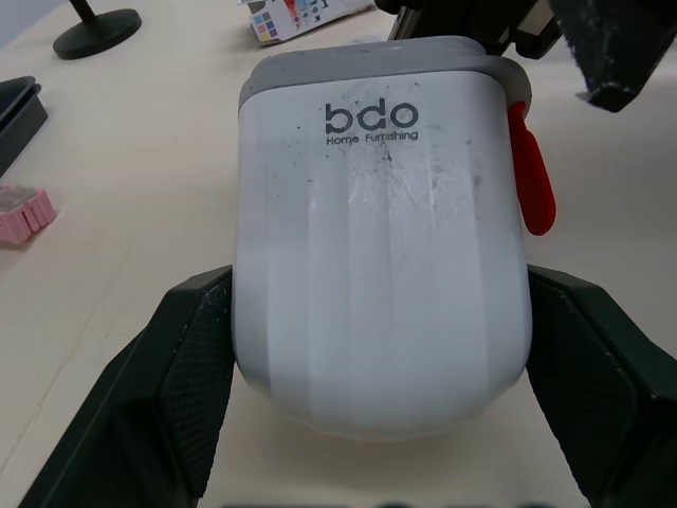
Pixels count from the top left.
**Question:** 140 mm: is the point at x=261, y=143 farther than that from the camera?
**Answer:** no

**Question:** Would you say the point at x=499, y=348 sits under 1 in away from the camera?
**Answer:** no

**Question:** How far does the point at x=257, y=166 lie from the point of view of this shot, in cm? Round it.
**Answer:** 9 cm

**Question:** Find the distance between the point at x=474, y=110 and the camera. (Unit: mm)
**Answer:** 85 mm

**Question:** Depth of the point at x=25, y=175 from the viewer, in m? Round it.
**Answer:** 0.30 m

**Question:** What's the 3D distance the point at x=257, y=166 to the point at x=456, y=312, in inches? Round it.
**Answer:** 2 in

